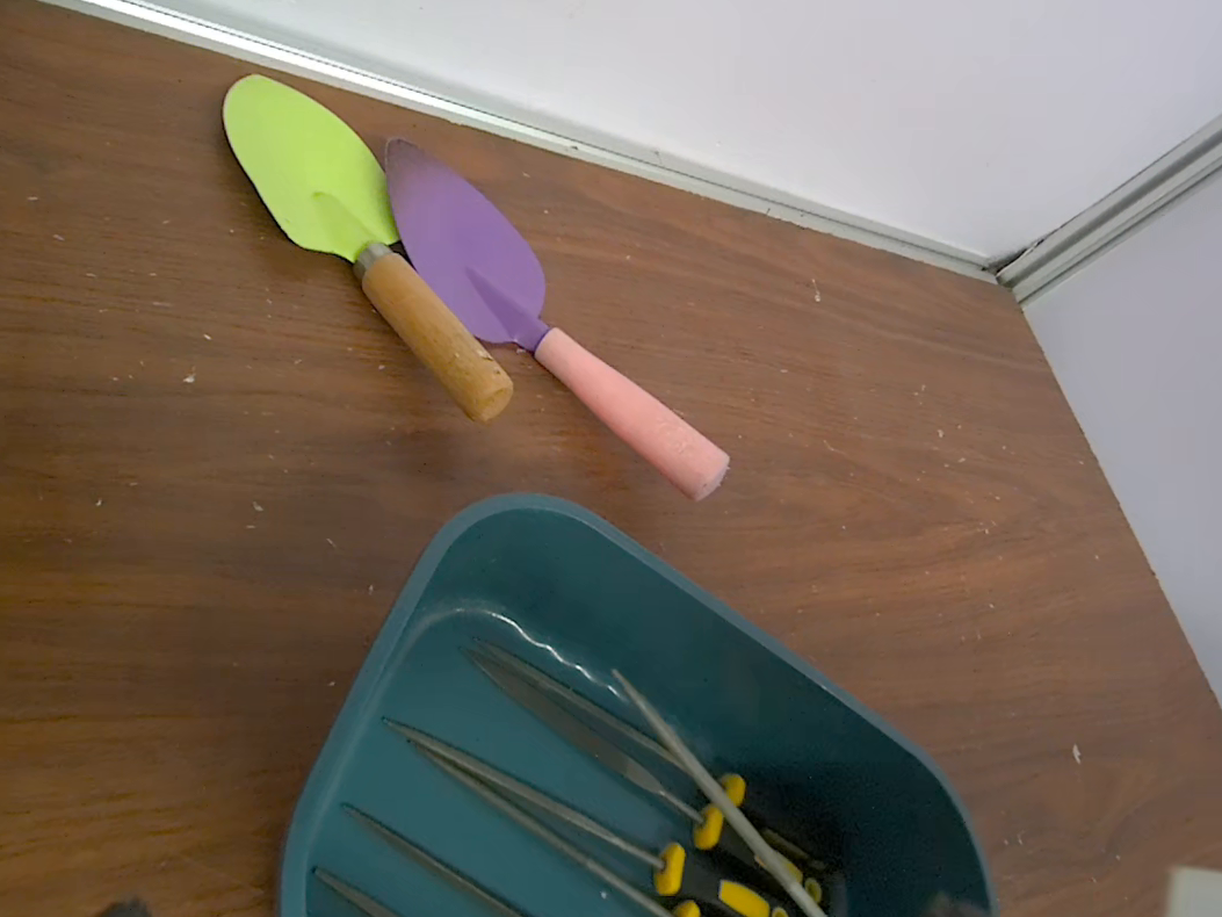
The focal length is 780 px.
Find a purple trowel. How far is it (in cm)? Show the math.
Position in the image: (476, 260)
Opposite edges: (385, 163), (696, 498)
Size in the image = √((696 - 385)² + (498 - 163)²) = 457 px
Physical size ≈ 20.8 cm
Distance from the camera = focal length · physical size / size in the image = 780 · 20.8 / 457 = 35.5 cm
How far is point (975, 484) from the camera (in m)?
0.546
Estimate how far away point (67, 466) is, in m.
0.260
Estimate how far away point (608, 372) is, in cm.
36.8
